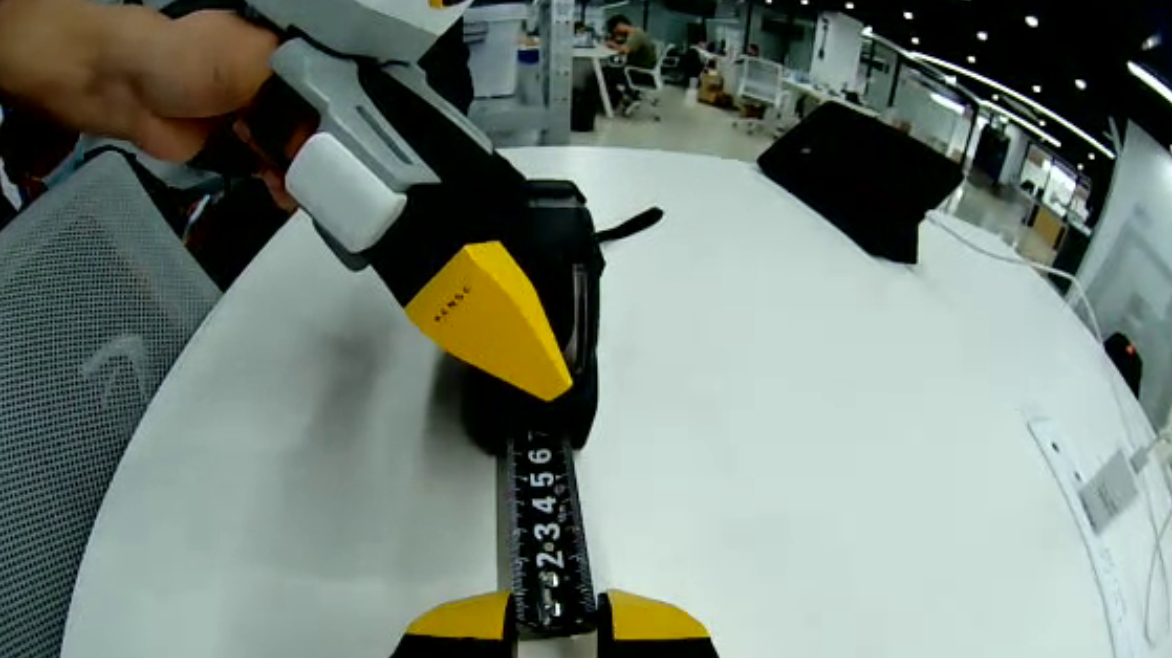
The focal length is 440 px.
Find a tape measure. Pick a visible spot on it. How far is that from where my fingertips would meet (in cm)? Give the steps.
Where the fingertips would meet: pixel (571, 579), depth ≈ 12.5 cm
Tape measure: pixel (546, 541), depth ≈ 12.1 cm
Forward = object depth - fingertip depth = 12.1 - 12.5 = -0.4 cm
Right of the fingertips ≈ -0.8 cm
Down from the fingertips ≈ -1.4 cm
Total distance = √(forward² + right² + down²) = √((-0.4)² + (-0.8)² + (-1.4)²) = 1.7 cm
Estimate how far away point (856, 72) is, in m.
3.48
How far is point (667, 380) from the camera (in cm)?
20.4
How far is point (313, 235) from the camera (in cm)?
31.4
